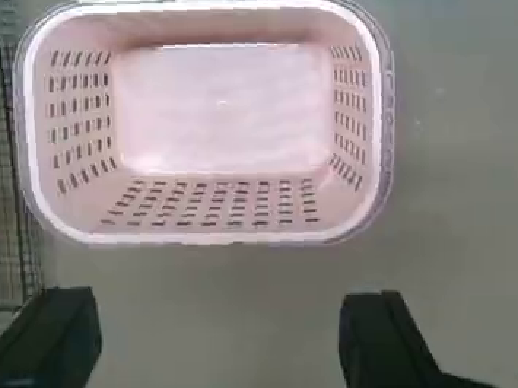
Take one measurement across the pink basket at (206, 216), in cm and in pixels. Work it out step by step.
Physical size ≈ 30.1 cm
Edge pixels: (15, 118), (394, 118)
Apparent size = 394 − 15 = 379 px
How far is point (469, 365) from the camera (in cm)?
64.1
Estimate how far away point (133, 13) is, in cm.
45.6
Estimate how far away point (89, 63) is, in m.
0.55
